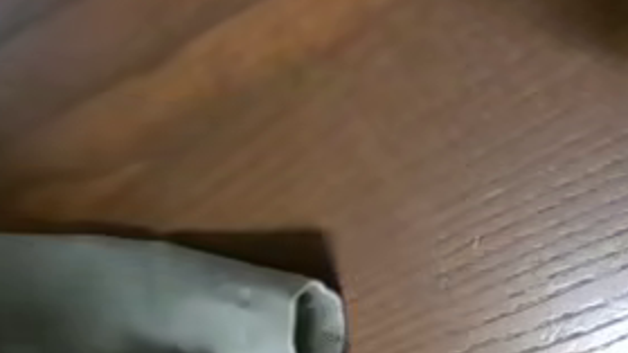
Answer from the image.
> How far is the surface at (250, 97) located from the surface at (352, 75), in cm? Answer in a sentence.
The distance separating the surface at (250, 97) and the surface at (352, 75) is roughly 2.9 centimeters.
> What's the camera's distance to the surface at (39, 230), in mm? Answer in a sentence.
The surface at (39, 230) lies at roughly 241 millimeters from the camera.
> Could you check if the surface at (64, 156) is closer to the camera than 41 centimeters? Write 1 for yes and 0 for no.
1
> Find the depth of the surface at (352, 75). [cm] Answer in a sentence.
The distance between the lens and the surface at (352, 75) is 17.6 centimeters.
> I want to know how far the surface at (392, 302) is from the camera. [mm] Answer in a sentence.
From the viewpoint of this photo, the surface at (392, 302) is 185 millimeters away.
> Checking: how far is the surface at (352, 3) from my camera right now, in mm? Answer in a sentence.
In camera coordinates, the surface at (352, 3) has a depth of 171 millimeters.
